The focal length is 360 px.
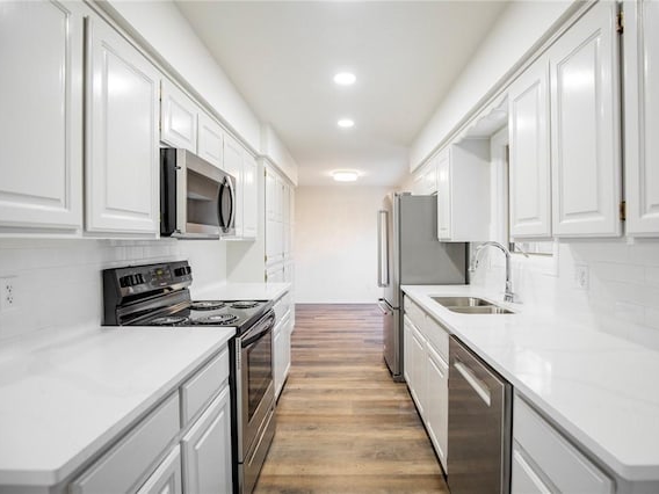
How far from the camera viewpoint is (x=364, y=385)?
3235 millimetres

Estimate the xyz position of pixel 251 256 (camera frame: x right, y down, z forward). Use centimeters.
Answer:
(-80, 10, 367)

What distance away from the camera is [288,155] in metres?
4.83

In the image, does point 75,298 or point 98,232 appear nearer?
point 98,232

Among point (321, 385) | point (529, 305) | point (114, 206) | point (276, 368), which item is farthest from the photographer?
point (321, 385)

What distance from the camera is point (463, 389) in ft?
5.06

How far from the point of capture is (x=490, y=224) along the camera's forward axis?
2.88m

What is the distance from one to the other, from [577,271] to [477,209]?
4.04 ft

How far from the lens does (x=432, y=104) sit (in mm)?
3141

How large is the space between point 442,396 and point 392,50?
6.92 ft

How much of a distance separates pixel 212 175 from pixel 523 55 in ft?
5.59

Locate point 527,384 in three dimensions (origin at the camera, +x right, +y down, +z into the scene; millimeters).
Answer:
(576, 400, 1020)

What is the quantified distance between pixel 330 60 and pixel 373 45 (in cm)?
33

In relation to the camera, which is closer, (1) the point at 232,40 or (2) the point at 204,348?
(2) the point at 204,348

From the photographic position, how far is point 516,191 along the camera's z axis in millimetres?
1734

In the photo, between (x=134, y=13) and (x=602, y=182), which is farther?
(x=134, y=13)

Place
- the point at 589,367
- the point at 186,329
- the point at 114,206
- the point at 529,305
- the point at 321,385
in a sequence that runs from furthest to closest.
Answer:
1. the point at 321,385
2. the point at 529,305
3. the point at 186,329
4. the point at 114,206
5. the point at 589,367

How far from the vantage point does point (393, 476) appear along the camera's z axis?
200 centimetres

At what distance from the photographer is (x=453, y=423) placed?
1682mm

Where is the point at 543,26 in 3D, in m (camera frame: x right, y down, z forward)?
(0.89, -0.92, 1.45)

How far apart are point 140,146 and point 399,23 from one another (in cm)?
152

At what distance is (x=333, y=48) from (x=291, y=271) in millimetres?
3664

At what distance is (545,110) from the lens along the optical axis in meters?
1.48
